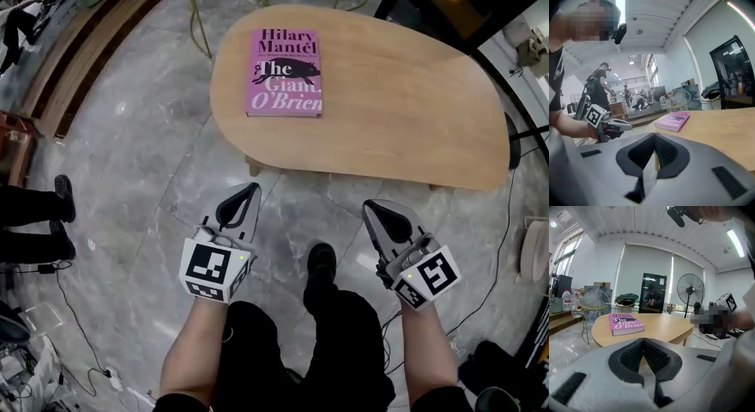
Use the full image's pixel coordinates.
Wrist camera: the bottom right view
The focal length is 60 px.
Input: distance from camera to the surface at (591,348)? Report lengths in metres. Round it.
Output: The surface at (591,348) sits about 0.41 metres away.
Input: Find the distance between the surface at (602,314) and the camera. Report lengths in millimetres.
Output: Estimated at 1059 millimetres.
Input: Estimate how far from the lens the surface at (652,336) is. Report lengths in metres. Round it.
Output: Around 0.28 metres.
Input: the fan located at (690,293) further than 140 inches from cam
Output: no
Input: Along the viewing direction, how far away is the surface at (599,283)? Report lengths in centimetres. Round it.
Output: Close to 128 centimetres.
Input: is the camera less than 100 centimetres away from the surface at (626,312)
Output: no
